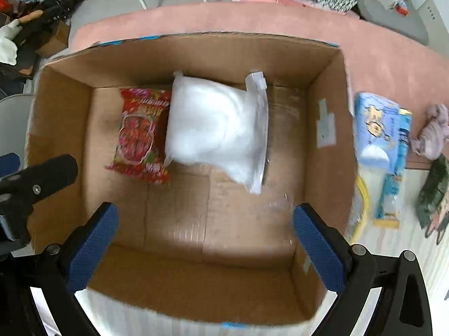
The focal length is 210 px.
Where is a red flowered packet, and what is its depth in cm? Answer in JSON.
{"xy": [143, 134], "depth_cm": 24.0}
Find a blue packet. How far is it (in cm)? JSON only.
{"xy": [377, 131], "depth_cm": 19.7}
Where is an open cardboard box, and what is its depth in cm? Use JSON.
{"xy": [63, 103], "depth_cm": 24.8}
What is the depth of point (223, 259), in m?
0.248
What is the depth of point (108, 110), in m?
0.288
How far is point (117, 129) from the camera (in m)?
0.284
